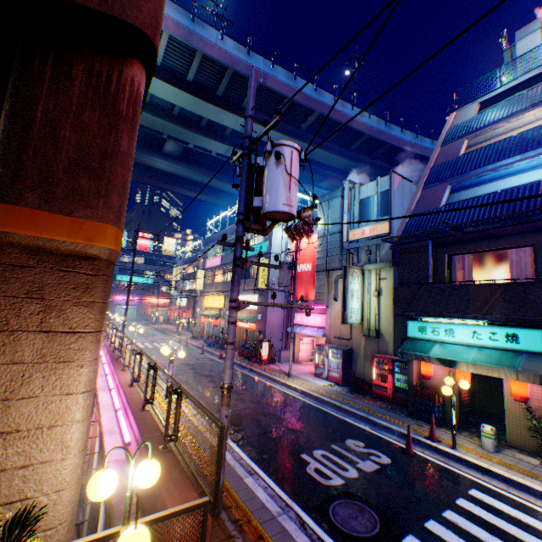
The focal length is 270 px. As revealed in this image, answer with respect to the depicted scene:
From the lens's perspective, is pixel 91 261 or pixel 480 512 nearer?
pixel 91 261

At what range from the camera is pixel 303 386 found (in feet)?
49.2

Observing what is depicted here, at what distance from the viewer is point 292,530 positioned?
507 cm

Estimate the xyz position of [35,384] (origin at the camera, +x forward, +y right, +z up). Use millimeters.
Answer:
(3375, -2937, -1408)

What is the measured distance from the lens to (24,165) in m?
3.39

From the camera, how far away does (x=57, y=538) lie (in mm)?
3377

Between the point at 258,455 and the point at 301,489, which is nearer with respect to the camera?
the point at 301,489

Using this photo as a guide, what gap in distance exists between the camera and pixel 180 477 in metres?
4.81

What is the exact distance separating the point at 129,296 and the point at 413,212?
1816 cm

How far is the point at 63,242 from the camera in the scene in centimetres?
358

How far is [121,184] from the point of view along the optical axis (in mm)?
4043

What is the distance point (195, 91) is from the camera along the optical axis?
25.2m

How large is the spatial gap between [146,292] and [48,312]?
214ft

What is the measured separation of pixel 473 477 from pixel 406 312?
17.7 ft

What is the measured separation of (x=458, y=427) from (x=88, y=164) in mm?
14309

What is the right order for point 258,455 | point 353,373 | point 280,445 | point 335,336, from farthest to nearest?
point 335,336
point 353,373
point 280,445
point 258,455

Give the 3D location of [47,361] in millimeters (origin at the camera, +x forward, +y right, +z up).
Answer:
(3455, -2856, -1150)

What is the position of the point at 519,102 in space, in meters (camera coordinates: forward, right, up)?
(12.78, 11.72, 7.93)

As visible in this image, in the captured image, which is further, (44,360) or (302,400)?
(302,400)

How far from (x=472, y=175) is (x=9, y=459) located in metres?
15.8

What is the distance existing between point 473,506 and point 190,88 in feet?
103

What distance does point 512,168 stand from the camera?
11.1 m

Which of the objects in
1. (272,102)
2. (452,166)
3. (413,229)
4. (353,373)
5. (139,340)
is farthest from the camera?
(139,340)
